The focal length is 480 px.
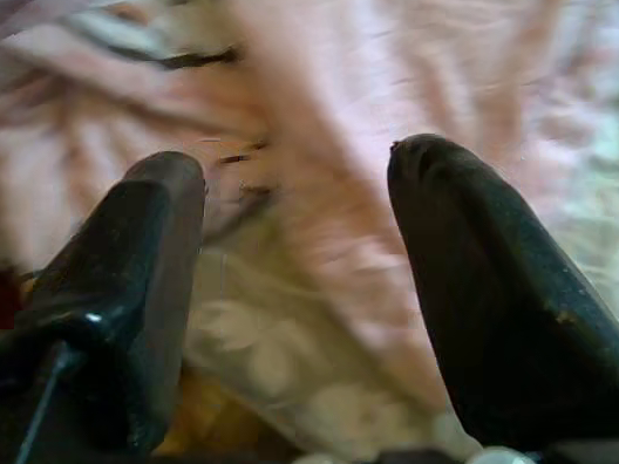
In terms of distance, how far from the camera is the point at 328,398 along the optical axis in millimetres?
264

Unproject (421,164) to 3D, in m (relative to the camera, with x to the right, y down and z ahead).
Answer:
(0.020, -0.012, 0.087)

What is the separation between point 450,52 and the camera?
0.903 ft

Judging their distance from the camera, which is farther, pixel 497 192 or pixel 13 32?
pixel 13 32

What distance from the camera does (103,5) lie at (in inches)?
10.67

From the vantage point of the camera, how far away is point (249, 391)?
0.988 feet

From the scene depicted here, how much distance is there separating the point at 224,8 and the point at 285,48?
0.153 feet

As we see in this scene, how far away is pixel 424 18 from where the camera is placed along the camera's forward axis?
28.0 centimetres

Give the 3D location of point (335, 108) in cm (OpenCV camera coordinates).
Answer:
(1.3, -6.3, 23.8)

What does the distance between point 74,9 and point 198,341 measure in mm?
213

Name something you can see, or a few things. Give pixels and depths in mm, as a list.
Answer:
- pink blanket (389, 95): 261 mm

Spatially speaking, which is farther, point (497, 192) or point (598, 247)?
point (598, 247)

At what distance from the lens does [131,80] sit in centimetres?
26.3

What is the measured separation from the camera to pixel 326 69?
0.244 metres

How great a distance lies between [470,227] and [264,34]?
0.709 feet

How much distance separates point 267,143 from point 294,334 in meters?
0.110

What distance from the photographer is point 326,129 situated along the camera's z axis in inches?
9.28
